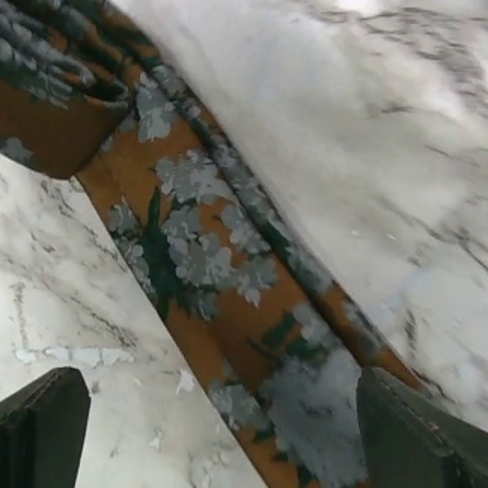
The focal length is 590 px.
How far do the fingertips need to slide left or right to match up with the fabric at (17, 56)?
a. 0.05 metres right
b. 0.05 metres left
Answer:
b. 0.05 metres left
how far is the fabric in front of gripper along the direction its pointing
a. 0.07 metres
b. 0.32 metres
c. 0.03 metres
d. 0.15 metres
Answer:
a. 0.07 metres
